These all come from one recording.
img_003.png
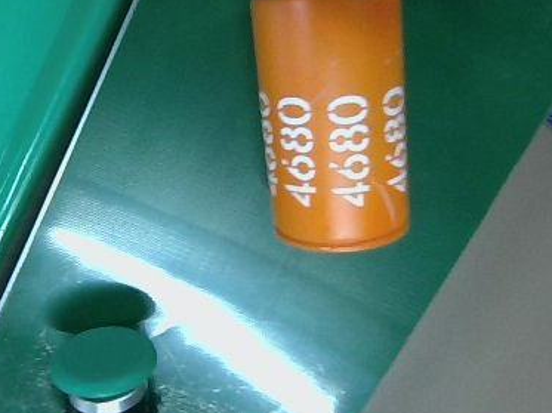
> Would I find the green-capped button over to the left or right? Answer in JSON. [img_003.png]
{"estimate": "left"}
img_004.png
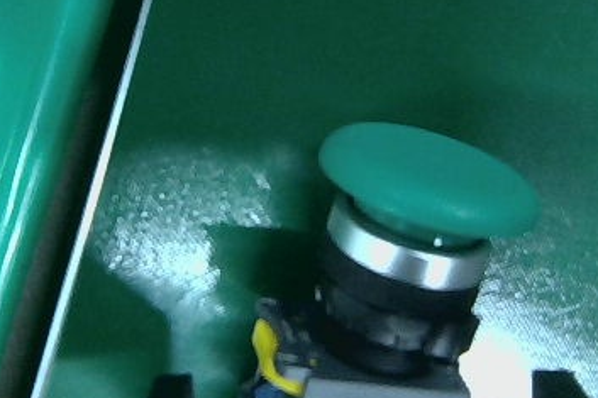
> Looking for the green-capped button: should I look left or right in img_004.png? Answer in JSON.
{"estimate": "right"}
